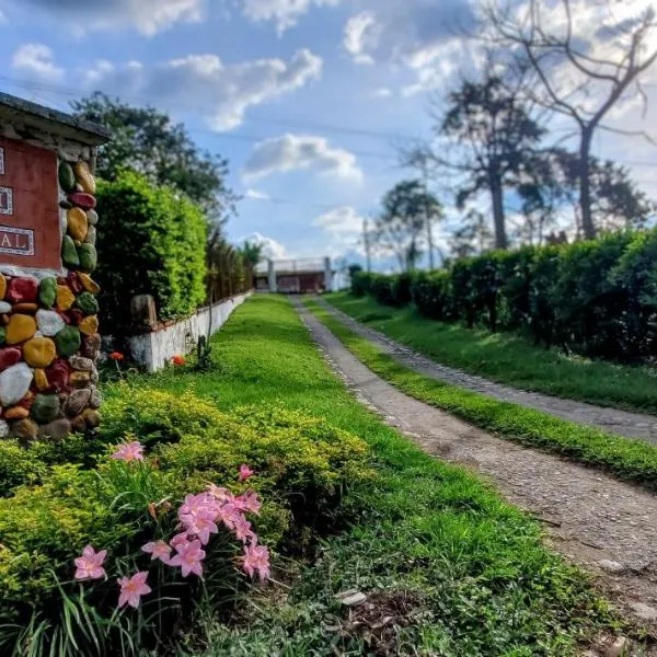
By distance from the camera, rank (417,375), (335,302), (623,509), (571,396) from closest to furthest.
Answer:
(623,509)
(571,396)
(417,375)
(335,302)

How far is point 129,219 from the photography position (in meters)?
6.93

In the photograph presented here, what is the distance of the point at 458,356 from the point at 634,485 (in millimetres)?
6280

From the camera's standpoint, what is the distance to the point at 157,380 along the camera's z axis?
245 inches

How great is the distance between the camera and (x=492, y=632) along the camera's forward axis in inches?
77.8

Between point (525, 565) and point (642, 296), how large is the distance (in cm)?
661

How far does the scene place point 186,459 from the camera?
2.84m

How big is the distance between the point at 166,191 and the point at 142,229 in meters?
1.24

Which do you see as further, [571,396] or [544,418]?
[571,396]

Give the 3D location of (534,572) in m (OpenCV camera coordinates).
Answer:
(0.91, 1.07, 2.37)

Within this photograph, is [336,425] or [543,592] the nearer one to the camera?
[543,592]

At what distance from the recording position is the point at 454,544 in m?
2.55

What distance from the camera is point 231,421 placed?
12.2ft

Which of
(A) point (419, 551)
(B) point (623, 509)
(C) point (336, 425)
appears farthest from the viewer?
(C) point (336, 425)

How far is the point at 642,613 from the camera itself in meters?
2.17

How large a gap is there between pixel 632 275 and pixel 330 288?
36.4 meters

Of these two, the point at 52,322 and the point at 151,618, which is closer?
the point at 151,618

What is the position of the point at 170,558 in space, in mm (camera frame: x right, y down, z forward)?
(-584, 850, 1992)

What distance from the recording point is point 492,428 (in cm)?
516

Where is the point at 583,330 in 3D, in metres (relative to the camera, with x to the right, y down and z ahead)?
(4.30, 0.03, 9.13)

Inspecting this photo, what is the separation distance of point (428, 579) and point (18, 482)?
2171mm

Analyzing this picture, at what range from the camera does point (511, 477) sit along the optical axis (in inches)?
148

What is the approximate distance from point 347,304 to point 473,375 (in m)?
18.8
